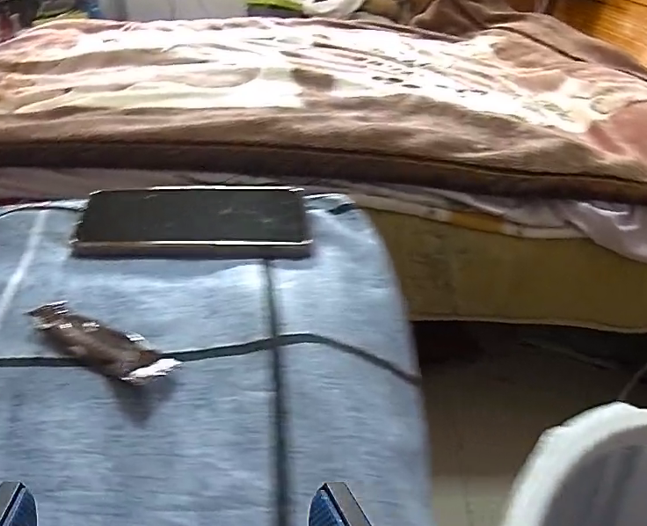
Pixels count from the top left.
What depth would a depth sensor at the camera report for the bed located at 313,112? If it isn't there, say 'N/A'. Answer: The estimated depth of the bed located at 313,112 from the camera is 32.1 inches.
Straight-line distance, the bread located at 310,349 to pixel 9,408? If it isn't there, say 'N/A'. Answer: N/A
